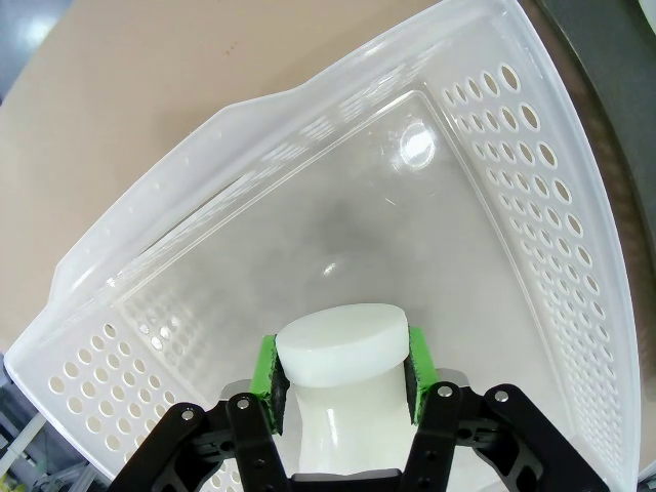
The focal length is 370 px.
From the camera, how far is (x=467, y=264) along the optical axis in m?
0.16

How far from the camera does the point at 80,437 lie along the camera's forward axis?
0.375 feet

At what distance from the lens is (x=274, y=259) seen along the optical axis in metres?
0.16

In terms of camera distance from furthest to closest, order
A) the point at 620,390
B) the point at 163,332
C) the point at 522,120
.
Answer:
1. the point at 163,332
2. the point at 620,390
3. the point at 522,120

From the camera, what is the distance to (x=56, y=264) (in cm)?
16.7

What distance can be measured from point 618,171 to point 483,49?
0.400 feet

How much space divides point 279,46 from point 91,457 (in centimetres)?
18.5

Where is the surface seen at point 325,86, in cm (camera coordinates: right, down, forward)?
(0.0, -3.4, 7.2)

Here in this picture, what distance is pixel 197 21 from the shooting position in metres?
0.13

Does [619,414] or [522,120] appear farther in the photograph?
[619,414]

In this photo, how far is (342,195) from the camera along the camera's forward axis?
153mm

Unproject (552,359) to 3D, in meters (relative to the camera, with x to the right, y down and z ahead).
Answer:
(0.130, 0.062, 0.180)

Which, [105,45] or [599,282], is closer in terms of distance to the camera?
[599,282]

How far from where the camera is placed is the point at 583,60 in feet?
0.42

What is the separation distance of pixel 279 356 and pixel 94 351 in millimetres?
92

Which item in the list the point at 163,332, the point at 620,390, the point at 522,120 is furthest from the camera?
the point at 163,332

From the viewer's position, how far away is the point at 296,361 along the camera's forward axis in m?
0.13

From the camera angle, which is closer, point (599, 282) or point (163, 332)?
point (599, 282)

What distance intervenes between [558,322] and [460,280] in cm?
6.3

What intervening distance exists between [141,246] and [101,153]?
96 millimetres

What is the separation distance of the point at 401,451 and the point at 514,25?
0.466 ft

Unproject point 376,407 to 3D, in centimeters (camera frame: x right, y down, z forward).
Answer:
(1.8, 5.7, 12.6)

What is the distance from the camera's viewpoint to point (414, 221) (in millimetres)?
156
